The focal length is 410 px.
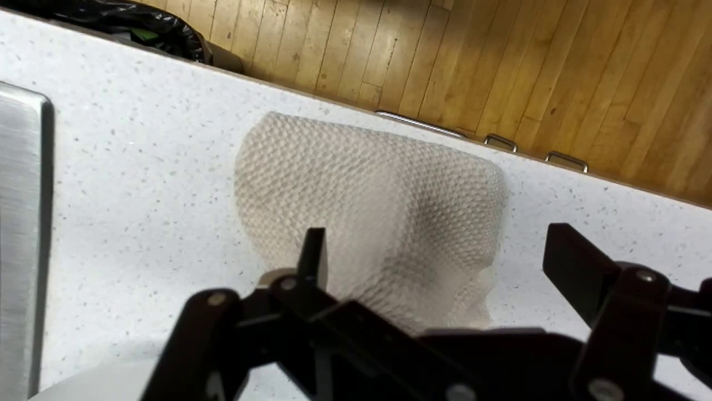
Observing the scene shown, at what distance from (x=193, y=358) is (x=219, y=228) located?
8.60 inches

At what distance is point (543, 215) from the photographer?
309mm

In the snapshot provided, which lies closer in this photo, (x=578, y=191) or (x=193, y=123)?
(x=193, y=123)

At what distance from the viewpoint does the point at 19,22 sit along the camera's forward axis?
250 millimetres

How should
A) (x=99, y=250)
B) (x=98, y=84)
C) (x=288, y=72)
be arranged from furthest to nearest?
(x=288, y=72) > (x=99, y=250) > (x=98, y=84)

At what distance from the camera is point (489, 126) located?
3.430ft

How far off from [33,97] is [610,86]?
1.162m

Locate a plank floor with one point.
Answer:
(390, 55)

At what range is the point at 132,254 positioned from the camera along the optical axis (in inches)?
11.73

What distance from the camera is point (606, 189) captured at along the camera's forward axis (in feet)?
1.006

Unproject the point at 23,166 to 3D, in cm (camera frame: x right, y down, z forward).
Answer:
(-22.3, -2.3, 27.1)

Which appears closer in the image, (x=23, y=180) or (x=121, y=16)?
(x=23, y=180)

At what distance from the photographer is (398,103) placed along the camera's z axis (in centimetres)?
102.0

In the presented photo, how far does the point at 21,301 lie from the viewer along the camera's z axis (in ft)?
0.990

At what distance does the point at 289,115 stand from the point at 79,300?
8.37 inches

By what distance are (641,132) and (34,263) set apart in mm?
1257

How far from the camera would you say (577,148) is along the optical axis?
42.10 inches

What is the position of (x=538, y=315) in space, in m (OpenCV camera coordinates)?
(0.146, 0.093, 0.332)
